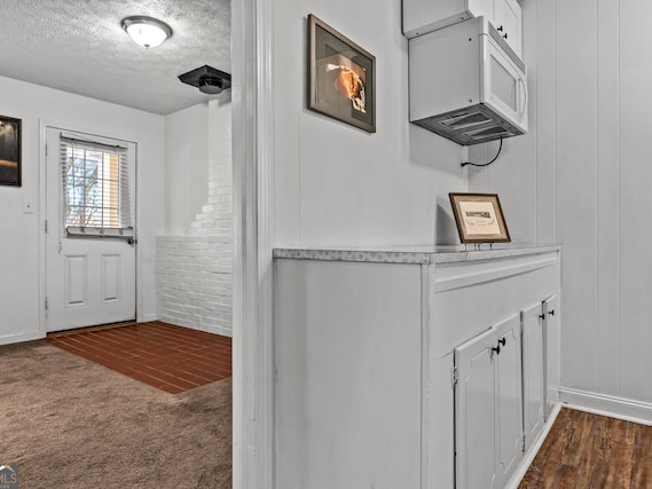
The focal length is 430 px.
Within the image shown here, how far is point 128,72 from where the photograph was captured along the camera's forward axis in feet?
12.2

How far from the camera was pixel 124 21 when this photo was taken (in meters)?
2.87

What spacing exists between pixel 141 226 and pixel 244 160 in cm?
388

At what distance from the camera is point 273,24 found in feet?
4.52

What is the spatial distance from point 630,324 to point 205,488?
2.27m

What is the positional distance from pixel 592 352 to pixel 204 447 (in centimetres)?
213

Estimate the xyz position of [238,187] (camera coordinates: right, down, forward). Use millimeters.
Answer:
(-280, -184, 1369)

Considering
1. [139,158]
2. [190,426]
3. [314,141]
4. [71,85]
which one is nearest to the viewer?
[314,141]

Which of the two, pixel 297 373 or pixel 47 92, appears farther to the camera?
pixel 47 92

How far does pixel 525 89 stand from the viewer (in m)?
2.40

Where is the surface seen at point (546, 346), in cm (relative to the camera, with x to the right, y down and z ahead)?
(102, 47, 203)

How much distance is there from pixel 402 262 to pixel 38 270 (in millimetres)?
4105

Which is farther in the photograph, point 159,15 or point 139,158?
point 139,158

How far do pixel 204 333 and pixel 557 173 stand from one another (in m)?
3.36

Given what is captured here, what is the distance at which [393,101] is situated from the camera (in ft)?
6.58

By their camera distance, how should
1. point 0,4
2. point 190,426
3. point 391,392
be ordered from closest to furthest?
point 391,392, point 190,426, point 0,4

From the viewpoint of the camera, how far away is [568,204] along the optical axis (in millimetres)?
2502

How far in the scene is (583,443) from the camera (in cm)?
202

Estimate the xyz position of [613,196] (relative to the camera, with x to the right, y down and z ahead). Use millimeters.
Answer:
(1551, -260, 2373)

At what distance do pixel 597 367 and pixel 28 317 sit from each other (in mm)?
4542

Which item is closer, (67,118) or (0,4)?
(0,4)

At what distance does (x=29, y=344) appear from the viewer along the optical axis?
3.78 m

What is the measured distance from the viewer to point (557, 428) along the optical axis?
2179 mm
